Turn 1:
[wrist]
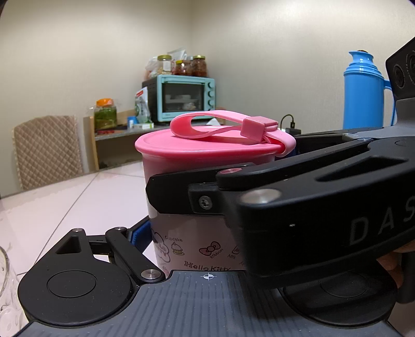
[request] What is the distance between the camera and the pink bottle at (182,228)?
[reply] I'd estimate 9 cm.
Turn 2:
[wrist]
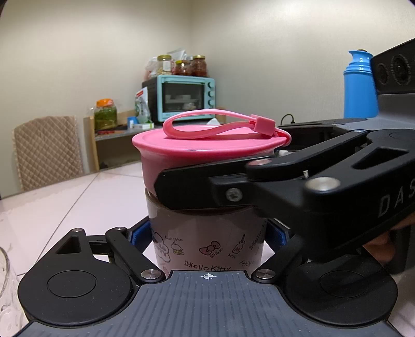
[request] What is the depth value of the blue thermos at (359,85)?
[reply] I'd estimate 32 cm.
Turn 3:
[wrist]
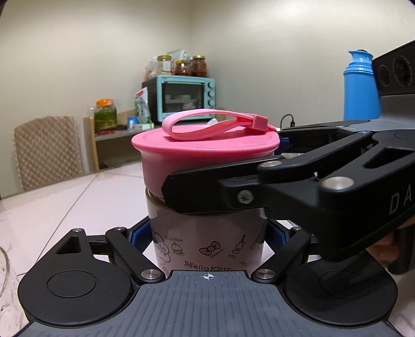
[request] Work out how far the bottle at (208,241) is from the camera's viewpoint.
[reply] 9 cm, roughly.
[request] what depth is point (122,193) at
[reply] About 35 cm.
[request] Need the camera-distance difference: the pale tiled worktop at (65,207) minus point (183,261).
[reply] Close to 19 cm.
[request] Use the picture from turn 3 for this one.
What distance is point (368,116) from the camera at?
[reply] Point (368,116) sits about 32 cm away.
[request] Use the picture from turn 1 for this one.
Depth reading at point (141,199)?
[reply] The depth is 33 cm.
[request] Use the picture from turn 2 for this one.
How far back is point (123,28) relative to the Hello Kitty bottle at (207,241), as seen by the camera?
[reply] 88 cm farther.
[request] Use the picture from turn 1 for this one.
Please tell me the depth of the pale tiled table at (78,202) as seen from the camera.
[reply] It's 30 cm away.
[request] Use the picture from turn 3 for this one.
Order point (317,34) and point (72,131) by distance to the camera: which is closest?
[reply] That's point (317,34).
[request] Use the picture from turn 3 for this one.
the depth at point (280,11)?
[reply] It's about 76 cm away.
